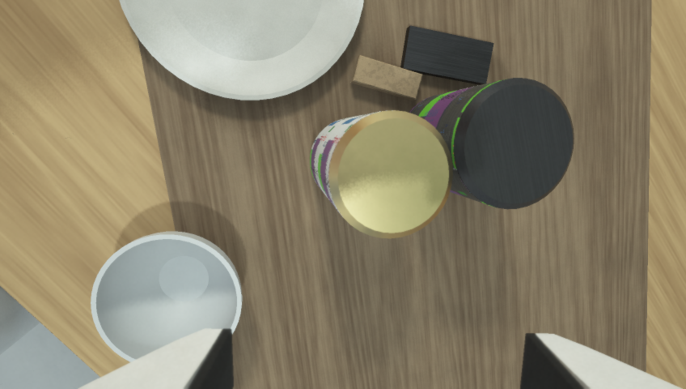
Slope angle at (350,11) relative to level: 28 degrees
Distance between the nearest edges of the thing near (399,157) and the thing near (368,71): 2.5 cm
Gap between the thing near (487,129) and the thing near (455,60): 1.3 cm
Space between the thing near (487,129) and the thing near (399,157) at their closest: 0.7 cm
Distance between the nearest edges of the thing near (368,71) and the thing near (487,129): 0.4 cm
